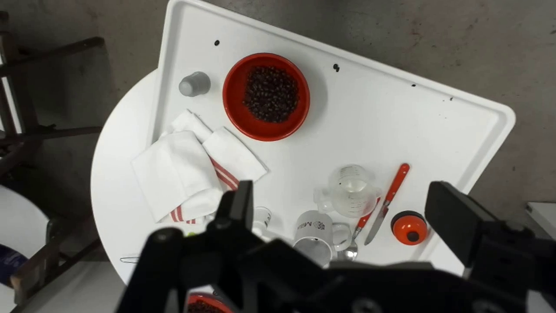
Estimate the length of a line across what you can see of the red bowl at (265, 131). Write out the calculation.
Physical span ≈ 16.0 cm
Edge pixels: (266, 53), (266, 141)
Span in the image = 141 - 53 = 88 px
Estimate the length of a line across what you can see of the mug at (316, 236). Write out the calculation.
Physical span ≈ 11.2 cm
Edge pixels: (296, 226), (342, 249)
Span in the image = √((342 - 296)² + (249 - 226)²) = 51 px
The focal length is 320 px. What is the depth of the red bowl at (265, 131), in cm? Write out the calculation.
Depth = focal length × physical span / span in the image = 320 × 16.0 / 88 = 58.2 cm
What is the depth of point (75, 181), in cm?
183.6
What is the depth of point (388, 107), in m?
0.601
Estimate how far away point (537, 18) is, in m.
1.133
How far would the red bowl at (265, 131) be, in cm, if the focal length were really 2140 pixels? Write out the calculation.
Depth = focal length × physical span / span in the image = 2140 × 16.0 / 88 = 389.1 cm
